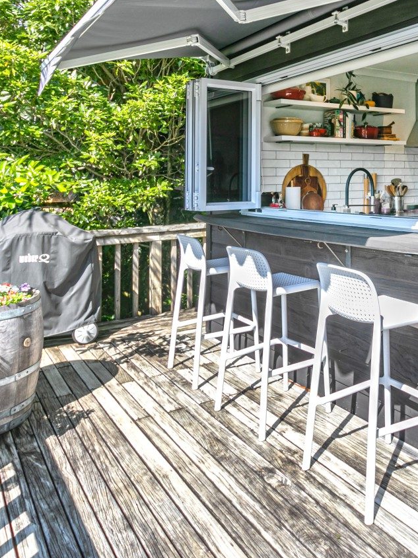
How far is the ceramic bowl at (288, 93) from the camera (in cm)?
471.1
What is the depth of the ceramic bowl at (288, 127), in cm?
480.9
